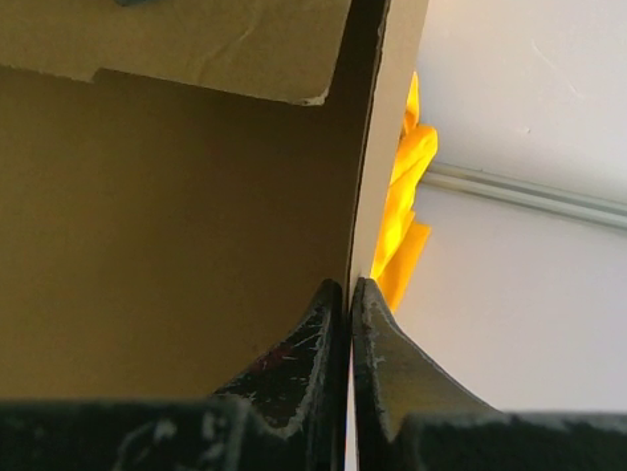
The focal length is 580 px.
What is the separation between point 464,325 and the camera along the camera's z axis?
28.00 inches

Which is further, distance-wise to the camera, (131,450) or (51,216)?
(51,216)

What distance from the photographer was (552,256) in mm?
737

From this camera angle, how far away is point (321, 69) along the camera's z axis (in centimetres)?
12.1

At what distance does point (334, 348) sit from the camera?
9.6 cm

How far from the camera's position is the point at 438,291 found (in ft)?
2.434

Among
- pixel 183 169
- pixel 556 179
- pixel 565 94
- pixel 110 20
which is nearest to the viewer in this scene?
pixel 110 20

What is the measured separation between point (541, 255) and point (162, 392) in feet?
2.122

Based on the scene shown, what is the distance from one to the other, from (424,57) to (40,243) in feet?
1.777

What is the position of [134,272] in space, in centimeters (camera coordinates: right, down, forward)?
(-6.1, 1.2, 20.4)

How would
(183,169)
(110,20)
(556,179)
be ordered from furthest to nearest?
(556,179) → (183,169) → (110,20)

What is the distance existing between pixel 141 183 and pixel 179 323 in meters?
0.050

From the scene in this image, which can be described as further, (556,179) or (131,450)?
(556,179)

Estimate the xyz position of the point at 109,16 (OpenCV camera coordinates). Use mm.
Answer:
(-46, -49, 131)

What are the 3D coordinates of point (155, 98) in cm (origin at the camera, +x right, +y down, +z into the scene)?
(-5.4, -4.7, 20.1)

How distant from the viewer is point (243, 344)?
7.56 inches

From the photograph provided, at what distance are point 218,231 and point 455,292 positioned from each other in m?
0.587

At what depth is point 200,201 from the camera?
19.7 cm

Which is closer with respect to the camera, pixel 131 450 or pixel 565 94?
pixel 131 450

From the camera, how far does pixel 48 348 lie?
0.695ft

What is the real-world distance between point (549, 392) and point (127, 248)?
58.7cm

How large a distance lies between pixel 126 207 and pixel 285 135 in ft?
0.205

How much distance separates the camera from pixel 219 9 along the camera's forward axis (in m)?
0.126
